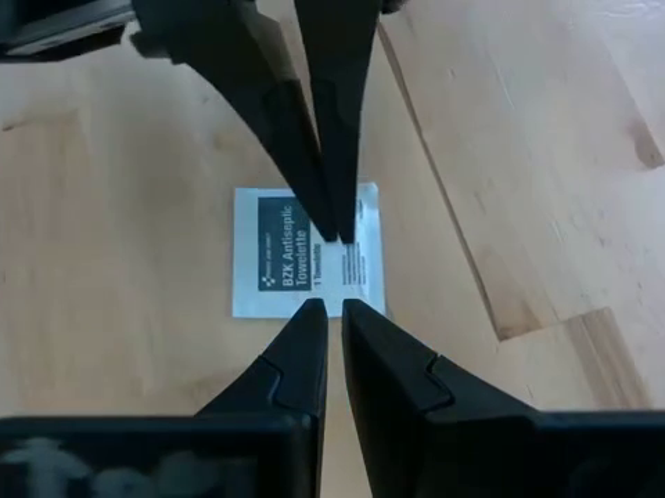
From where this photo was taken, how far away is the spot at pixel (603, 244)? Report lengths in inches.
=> 7.0 inches
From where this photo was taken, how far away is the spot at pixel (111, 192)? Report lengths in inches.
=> 6.9 inches
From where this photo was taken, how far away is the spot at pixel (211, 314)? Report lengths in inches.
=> 6.6 inches
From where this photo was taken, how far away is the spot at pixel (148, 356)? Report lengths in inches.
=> 6.5 inches
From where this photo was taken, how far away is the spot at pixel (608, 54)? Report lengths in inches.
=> 7.6 inches
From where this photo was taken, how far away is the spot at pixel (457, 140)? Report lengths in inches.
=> 7.2 inches
